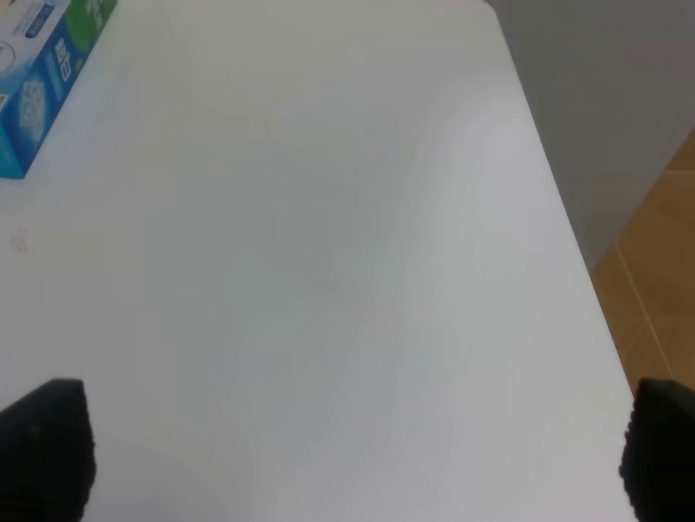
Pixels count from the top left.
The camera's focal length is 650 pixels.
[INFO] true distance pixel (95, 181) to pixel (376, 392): 26.4 centimetres
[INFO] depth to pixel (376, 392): 40.0 centimetres
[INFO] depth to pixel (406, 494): 36.4 centimetres
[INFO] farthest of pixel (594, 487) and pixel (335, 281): pixel (335, 281)
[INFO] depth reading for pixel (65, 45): 52.5 centimetres
